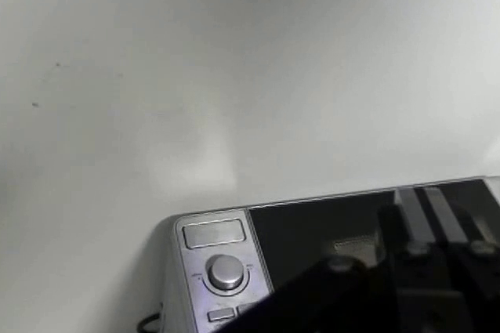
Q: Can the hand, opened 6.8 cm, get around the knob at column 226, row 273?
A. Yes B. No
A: A
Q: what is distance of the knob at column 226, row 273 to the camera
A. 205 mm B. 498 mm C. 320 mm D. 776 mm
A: B
